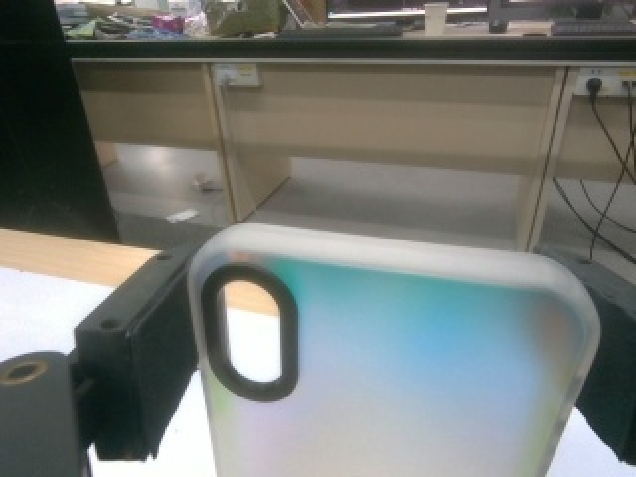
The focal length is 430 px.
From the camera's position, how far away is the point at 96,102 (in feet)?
5.913

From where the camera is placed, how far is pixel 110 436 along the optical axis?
75mm

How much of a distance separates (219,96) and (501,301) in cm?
167.7

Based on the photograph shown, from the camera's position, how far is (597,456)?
26.0cm

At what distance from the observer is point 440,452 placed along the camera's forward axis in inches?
3.33

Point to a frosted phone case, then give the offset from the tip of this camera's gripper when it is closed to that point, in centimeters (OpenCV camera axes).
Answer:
[392,366], offset (0.3, 1.7, -3.4)

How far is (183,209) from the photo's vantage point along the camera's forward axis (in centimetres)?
203.3

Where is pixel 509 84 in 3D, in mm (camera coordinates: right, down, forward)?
(581, -467, 1292)

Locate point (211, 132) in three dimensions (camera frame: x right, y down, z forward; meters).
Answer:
(-0.417, -0.418, 1.706)

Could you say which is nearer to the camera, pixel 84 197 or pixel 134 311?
pixel 134 311

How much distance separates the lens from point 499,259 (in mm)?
70

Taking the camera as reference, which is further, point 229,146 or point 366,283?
point 229,146

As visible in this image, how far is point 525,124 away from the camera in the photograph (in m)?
1.338

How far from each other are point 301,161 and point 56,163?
1349mm

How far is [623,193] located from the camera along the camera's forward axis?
152.3 centimetres

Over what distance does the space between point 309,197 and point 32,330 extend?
1.730 metres

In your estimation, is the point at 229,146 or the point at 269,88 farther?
the point at 229,146

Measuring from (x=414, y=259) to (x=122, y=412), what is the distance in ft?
0.181
